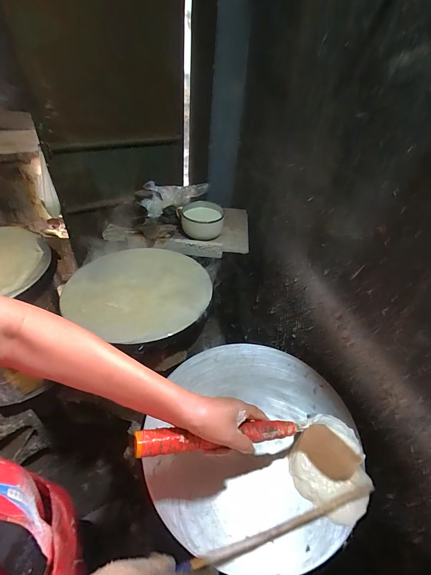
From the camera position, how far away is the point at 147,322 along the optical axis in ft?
2.282

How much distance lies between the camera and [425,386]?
536 millimetres

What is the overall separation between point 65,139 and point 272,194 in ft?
2.814

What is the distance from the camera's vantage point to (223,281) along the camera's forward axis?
4.264ft

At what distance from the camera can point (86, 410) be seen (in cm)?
108.0

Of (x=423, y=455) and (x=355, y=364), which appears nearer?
(x=423, y=455)

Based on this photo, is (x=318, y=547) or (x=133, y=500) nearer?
(x=318, y=547)

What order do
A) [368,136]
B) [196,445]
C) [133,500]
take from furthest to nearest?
[133,500]
[368,136]
[196,445]

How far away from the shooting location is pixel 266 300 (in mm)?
1167

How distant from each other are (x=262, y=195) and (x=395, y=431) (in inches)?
35.28

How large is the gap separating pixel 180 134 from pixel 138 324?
3.308 feet

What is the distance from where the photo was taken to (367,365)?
26.39 inches

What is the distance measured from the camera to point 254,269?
44.95 inches

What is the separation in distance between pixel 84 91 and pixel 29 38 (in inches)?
9.79

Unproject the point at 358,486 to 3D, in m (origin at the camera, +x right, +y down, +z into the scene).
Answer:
(0.226, 0.314, 0.454)

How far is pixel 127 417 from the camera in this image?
3.005 feet

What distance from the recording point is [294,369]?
63.6cm

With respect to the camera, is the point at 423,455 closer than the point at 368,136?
Yes

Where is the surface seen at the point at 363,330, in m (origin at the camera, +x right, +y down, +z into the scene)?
(0.341, 0.100, 0.671)

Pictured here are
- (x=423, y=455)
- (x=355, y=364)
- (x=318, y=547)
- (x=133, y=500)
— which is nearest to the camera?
(x=318, y=547)

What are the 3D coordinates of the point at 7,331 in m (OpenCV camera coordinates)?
(-0.224, 0.048, 0.319)

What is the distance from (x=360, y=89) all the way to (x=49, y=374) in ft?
2.746

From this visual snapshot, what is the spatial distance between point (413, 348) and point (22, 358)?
635mm
